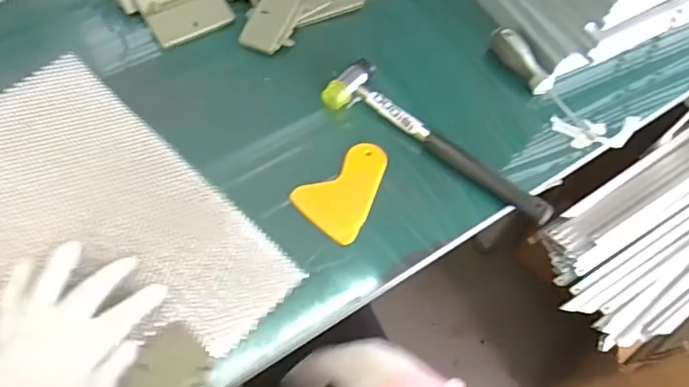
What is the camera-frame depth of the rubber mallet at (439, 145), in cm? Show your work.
Edges: (344, 70), (541, 224)
Actual size across the line of sight ≈ 24.3 cm
Size in the image = √((541 - 344)² + (224 - 70)²) = 250 px
Focal length ≈ 540 px
Distance from the camera = focal length × actual size / size in the image = 540 × 24.3 / 250 = 52.5 cm
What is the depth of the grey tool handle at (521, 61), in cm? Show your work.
Edges: (494, 30), (548, 91)
Actual size across the line of sight ≈ 8.7 cm
Size in the image = √((548 - 494)² + (91 - 30)²) = 81 px
Distance from the camera = focal length × actual size / size in the image = 540 × 8.7 / 81 = 58.0 cm
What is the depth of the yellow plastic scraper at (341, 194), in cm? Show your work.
Edges: (386, 153), (314, 225)
Actual size across the line of sight ≈ 9.5 cm
Size in the image = √((386 - 314)² + (225 - 153)²) = 102 px
Distance from the camera = focal length × actual size / size in the image = 540 × 9.5 / 102 = 50.3 cm
